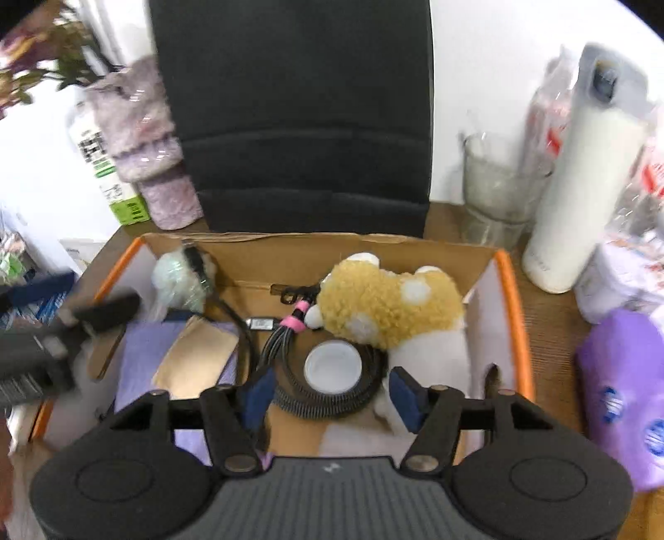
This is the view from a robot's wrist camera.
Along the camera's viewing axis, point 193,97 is 9 in out.
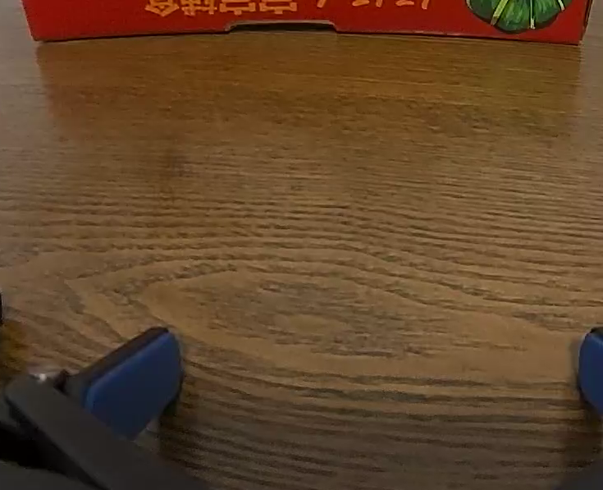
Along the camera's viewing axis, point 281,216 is 8 in out.
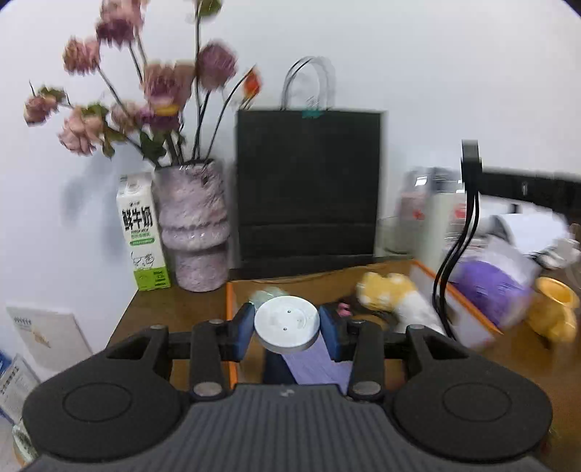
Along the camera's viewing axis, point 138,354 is 3 in out.
